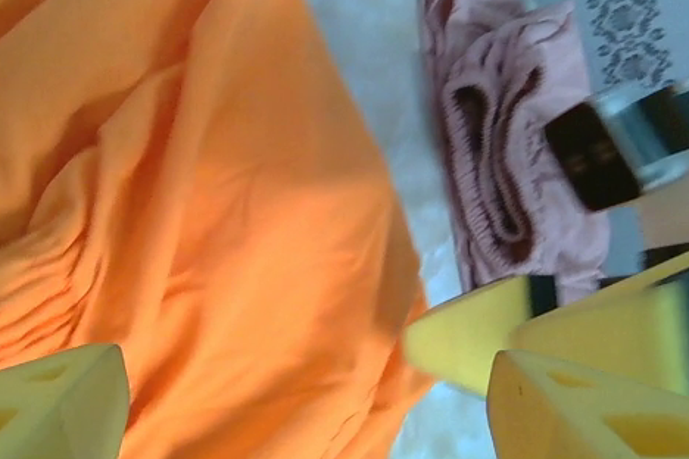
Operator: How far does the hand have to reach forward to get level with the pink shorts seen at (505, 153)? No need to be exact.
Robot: 319 mm
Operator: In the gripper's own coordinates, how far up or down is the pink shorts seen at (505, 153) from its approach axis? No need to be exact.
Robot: 108 mm down
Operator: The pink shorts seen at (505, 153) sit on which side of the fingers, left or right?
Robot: right
